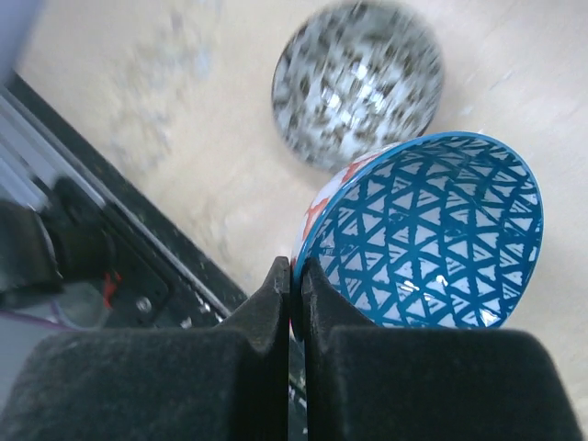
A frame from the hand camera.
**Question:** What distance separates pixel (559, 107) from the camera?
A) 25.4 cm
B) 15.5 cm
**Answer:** A

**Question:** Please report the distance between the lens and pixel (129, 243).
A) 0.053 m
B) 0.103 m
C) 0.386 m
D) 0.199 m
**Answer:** C

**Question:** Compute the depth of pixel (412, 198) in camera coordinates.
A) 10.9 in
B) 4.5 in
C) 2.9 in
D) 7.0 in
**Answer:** D

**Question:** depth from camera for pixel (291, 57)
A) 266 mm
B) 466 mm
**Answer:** A

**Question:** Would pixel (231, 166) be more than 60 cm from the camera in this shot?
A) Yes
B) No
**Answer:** B

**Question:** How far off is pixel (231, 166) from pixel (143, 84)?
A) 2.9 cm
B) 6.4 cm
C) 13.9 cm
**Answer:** C

